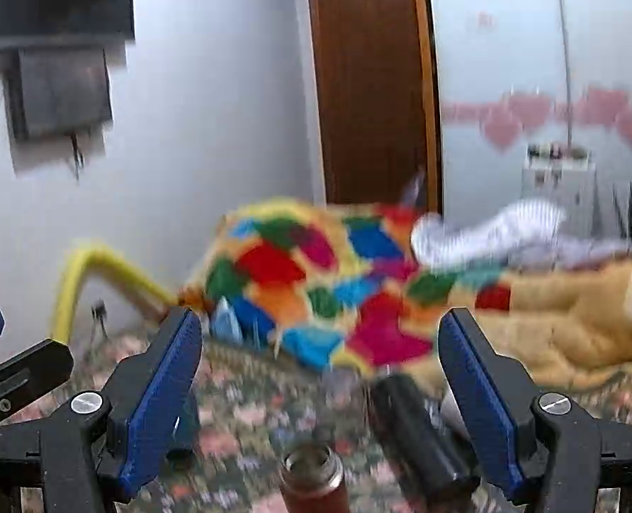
camera depth of point (258, 158): 8.6 ft
range point (130, 136) to point (258, 158): 3.4 ft
deeper of point (13, 256) and point (461, 143): Point (461, 143)
point (335, 5) vs point (81, 231) closest: Point (81, 231)
3D distance between point (335, 5) and point (81, 231): 7.8 ft
point (130, 136) camera range: 5.5 ft
distance between point (190, 76) and point (461, 143): 4.8 ft
point (190, 76) z distance from camera: 6.4 ft
